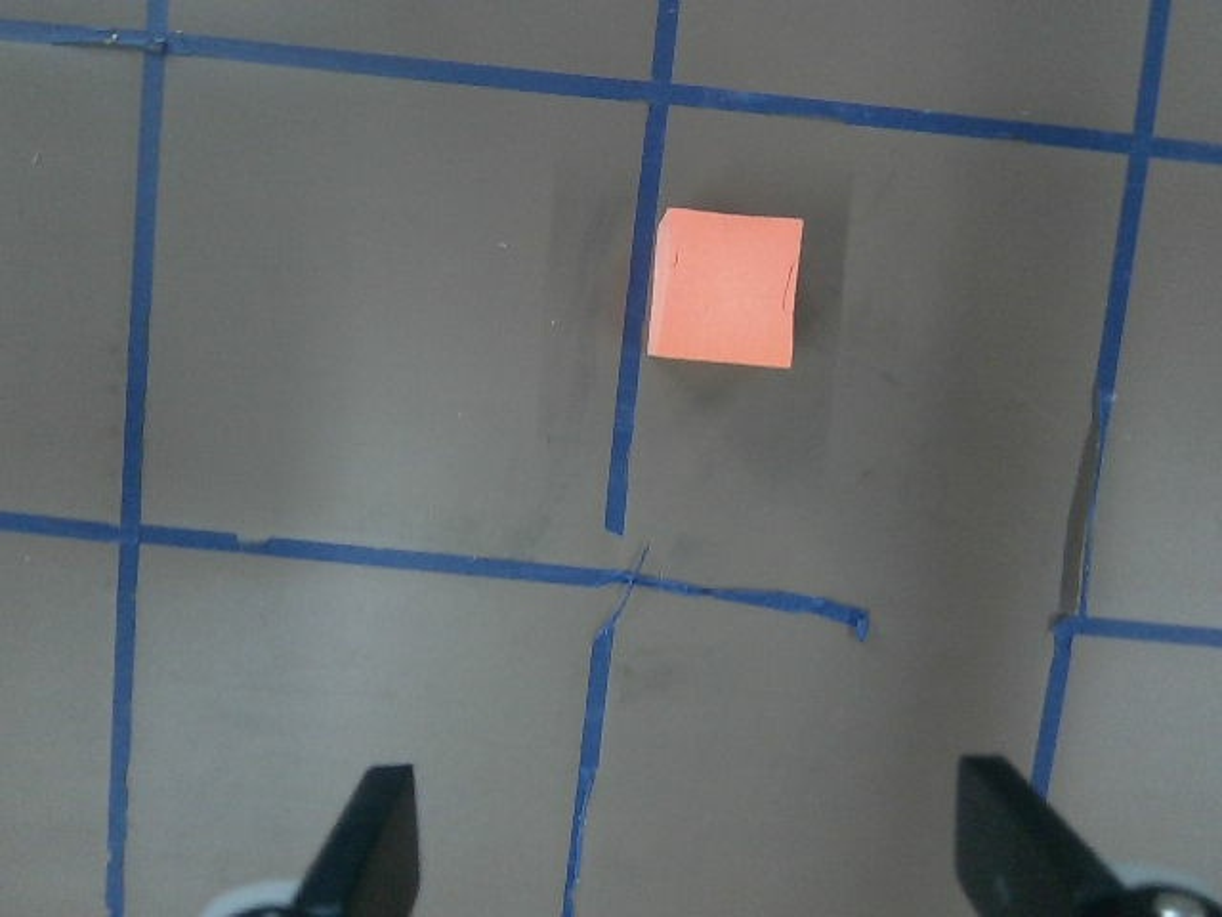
(1) 4 centimeters of clearance, enough for the orange block at pixel column 722, row 266?
(A) No
(B) Yes
Solution: A
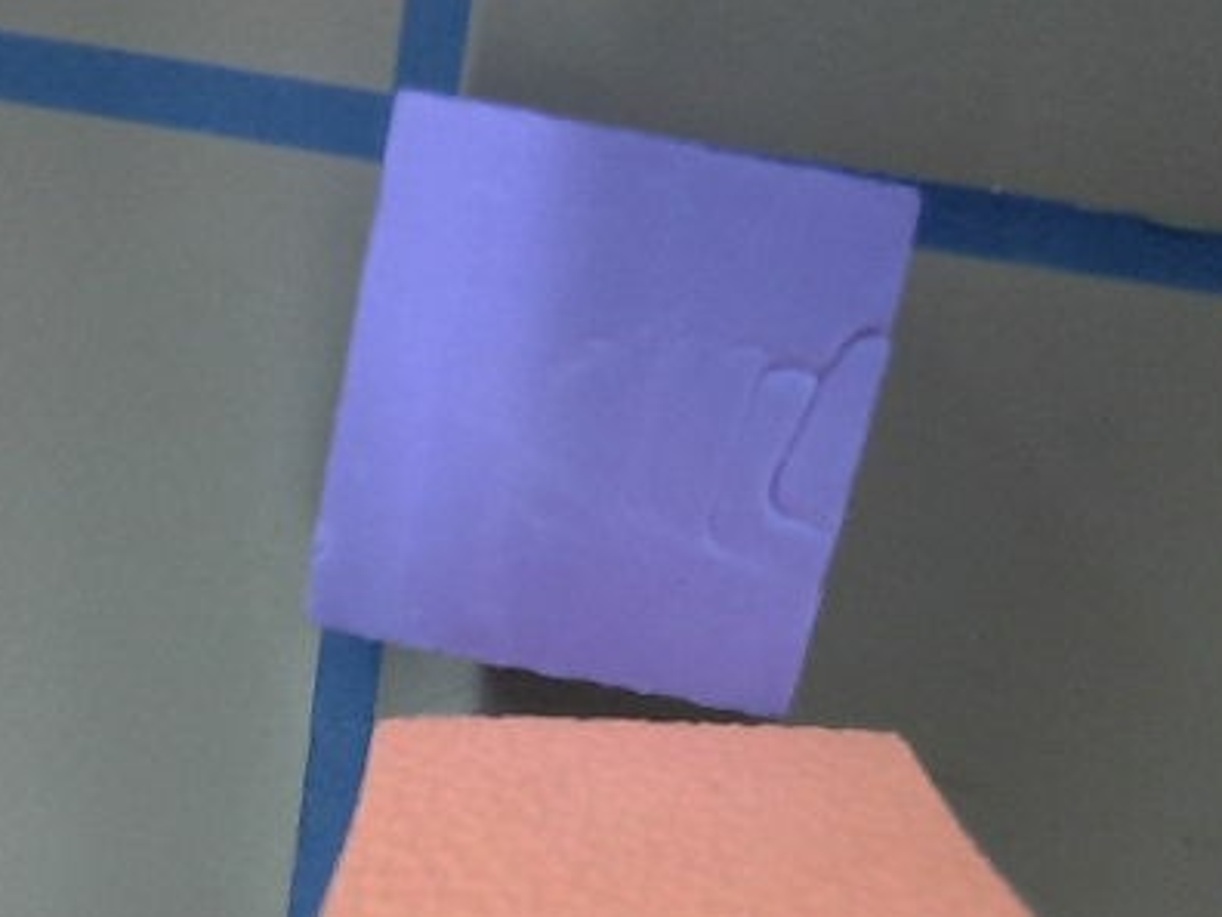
(2) 8 centimeters of clearance, enough for the purple block at pixel column 621, row 344?
(A) No
(B) Yes
Solution: B
